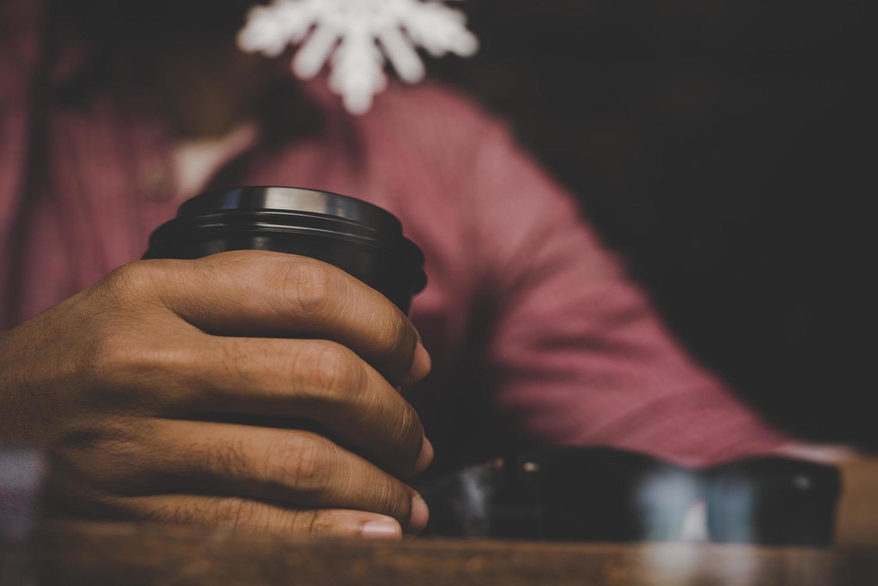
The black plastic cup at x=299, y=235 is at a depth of 199 mm.
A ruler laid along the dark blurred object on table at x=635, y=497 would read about 155 mm.
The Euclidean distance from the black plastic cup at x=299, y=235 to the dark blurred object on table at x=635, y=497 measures 155 mm.
